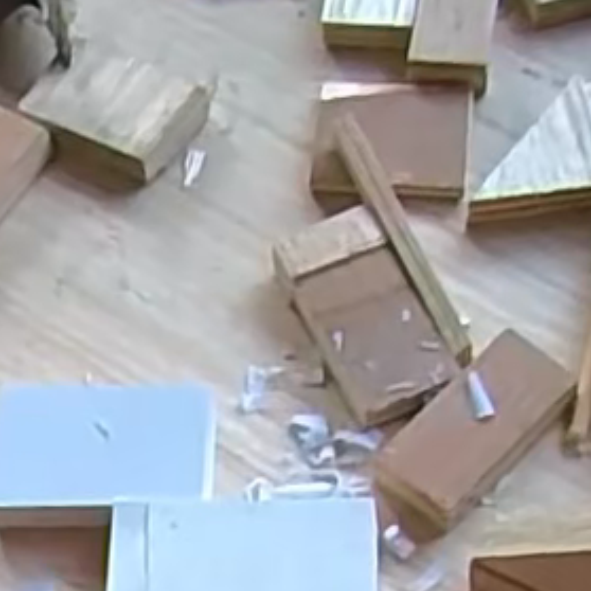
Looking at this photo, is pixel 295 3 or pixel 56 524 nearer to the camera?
pixel 56 524

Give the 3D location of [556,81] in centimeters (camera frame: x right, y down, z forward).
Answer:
(11.2, -9.1, 55.0)

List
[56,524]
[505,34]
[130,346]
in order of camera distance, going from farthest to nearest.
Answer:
1. [505,34]
2. [130,346]
3. [56,524]

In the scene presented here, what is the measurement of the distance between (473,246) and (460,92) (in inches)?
3.05

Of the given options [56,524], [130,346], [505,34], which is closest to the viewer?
[56,524]

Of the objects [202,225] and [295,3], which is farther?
[295,3]

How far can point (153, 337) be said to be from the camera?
506 millimetres

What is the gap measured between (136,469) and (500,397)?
13.3 centimetres

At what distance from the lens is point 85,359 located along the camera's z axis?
50.0cm

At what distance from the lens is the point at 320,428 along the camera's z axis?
18.48 inches

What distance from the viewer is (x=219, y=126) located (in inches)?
22.12

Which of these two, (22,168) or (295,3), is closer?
(22,168)

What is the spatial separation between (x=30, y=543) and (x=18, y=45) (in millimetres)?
249

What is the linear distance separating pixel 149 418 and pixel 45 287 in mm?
87

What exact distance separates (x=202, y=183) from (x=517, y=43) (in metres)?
0.157

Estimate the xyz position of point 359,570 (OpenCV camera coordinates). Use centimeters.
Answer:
(2.1, 9.1, 41.0)

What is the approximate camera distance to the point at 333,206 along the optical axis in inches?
20.58

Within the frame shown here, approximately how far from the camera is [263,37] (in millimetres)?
594

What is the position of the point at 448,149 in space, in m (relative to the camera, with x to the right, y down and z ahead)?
(0.064, -0.060, 0.532)

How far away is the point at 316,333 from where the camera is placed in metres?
0.483

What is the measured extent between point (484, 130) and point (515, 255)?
0.066m

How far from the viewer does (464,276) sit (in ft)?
1.665

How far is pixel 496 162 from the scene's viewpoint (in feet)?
1.737
